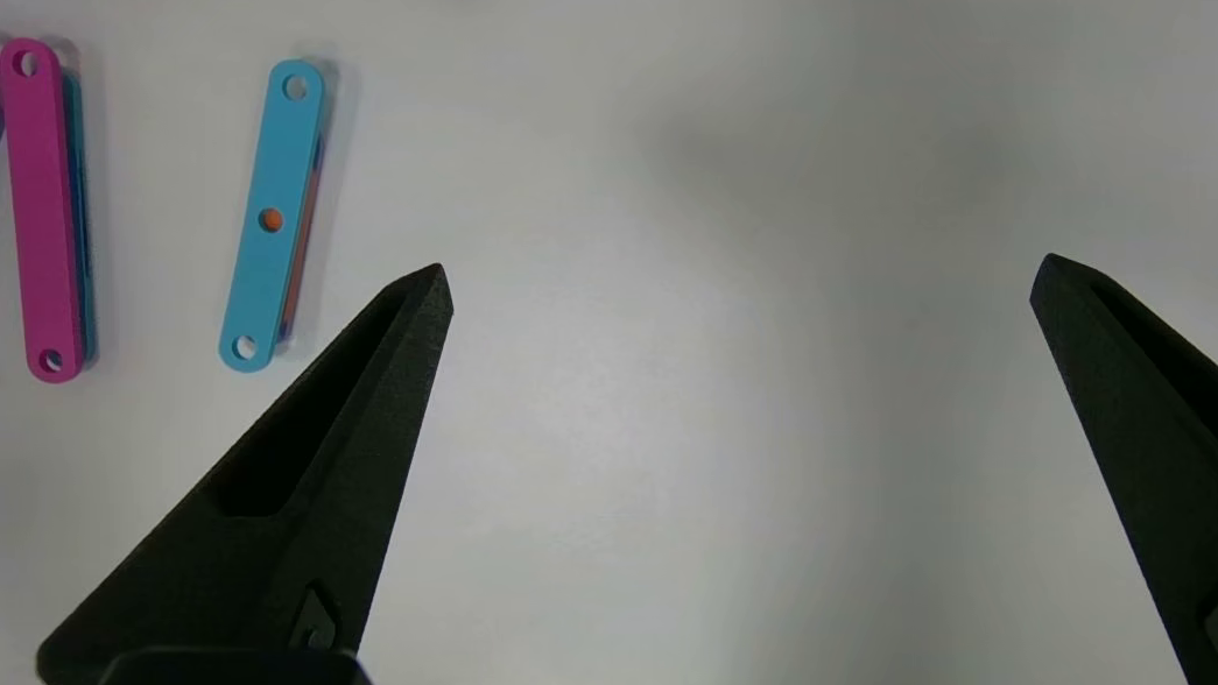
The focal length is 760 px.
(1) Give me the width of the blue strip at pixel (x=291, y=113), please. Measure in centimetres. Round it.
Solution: 2 cm.
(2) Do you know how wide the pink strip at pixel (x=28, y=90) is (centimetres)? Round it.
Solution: 2 cm.
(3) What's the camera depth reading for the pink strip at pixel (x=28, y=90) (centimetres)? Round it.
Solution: 28 cm.
